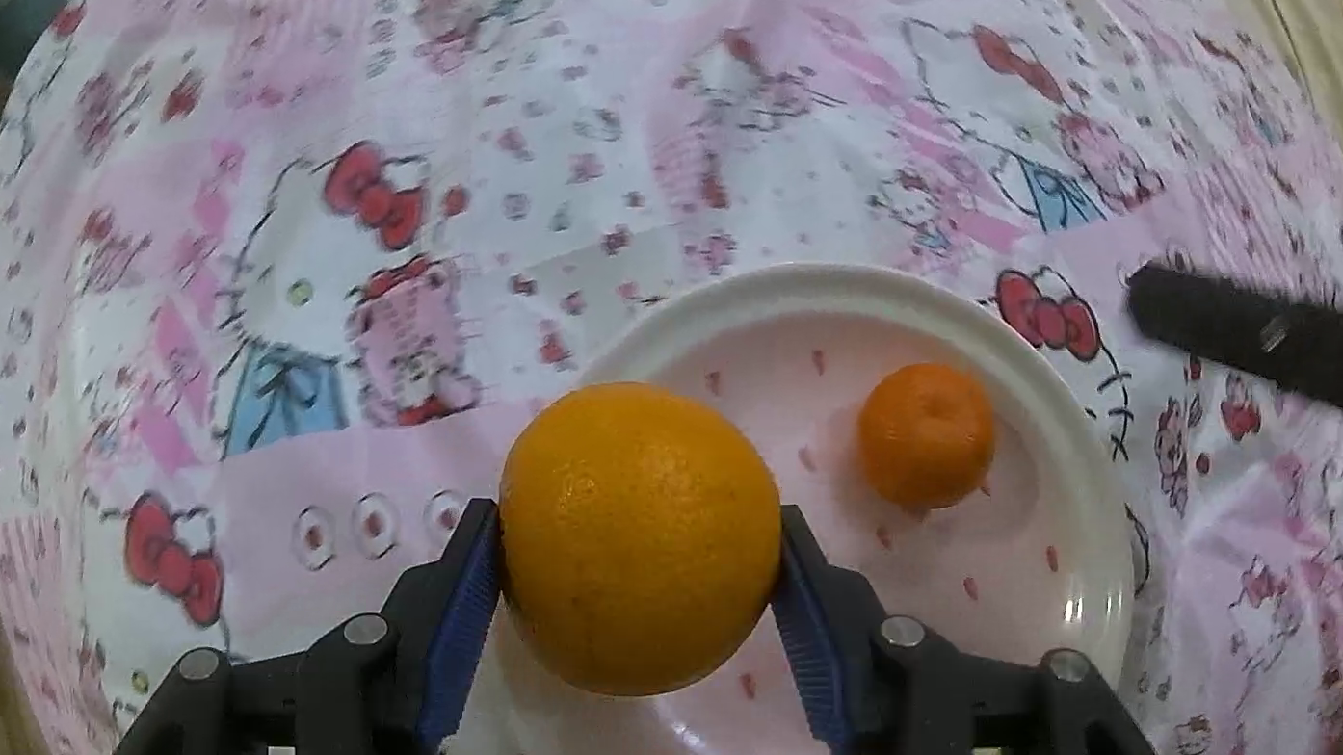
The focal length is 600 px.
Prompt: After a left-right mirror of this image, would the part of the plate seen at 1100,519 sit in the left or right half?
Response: left

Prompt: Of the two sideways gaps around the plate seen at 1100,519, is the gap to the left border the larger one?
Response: yes

